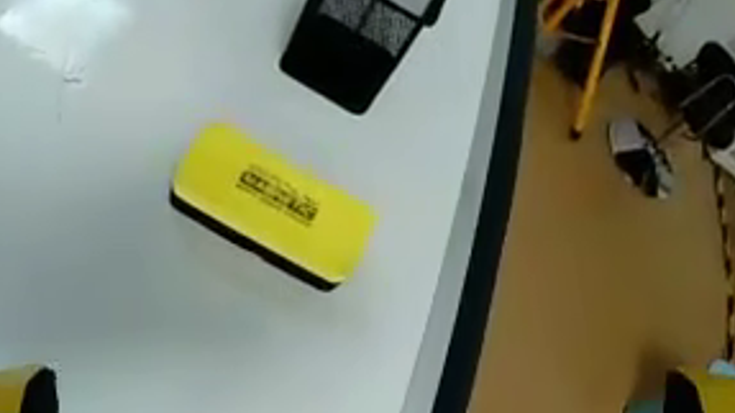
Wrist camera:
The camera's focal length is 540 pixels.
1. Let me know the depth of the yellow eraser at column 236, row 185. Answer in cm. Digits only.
28
